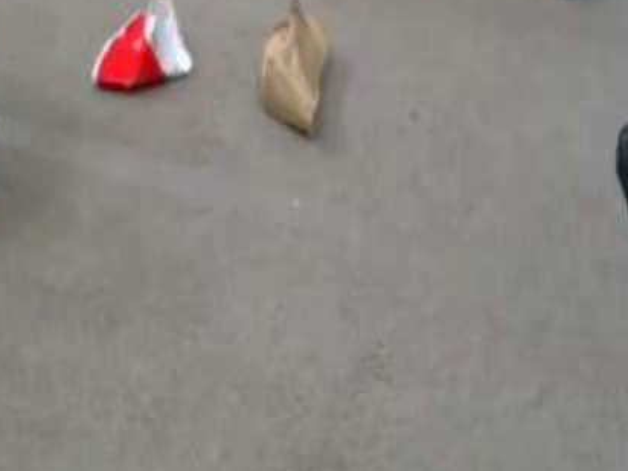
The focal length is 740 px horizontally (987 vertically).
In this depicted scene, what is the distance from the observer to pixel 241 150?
847mm

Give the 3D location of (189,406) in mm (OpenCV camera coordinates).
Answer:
(-96, 98, 579)

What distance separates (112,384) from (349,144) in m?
0.397

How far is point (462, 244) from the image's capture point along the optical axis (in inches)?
30.36

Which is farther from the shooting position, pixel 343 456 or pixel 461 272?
pixel 461 272

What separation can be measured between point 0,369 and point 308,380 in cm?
24.4

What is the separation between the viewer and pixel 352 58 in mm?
1042

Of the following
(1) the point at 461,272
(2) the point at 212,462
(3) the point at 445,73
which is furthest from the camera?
(3) the point at 445,73

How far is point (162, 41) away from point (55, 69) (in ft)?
0.456

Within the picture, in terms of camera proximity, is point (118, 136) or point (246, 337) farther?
point (118, 136)

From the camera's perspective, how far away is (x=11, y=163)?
2.522ft

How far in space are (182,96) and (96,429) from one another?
1.424 feet

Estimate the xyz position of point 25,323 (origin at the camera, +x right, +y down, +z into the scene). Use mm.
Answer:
(-242, 56, 613)

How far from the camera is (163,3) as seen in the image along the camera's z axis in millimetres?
959

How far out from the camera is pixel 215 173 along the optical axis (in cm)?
80.5

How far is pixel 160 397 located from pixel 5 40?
561 millimetres

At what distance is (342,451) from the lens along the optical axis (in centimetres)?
56.9

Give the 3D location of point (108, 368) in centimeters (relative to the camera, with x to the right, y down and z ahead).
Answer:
(-16.4, 7.9, 59.2)

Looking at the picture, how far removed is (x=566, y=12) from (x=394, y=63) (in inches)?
15.61

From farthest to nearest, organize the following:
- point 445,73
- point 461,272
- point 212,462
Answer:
point 445,73 > point 461,272 > point 212,462

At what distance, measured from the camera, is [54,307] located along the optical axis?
63.2cm

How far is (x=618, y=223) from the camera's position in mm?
837
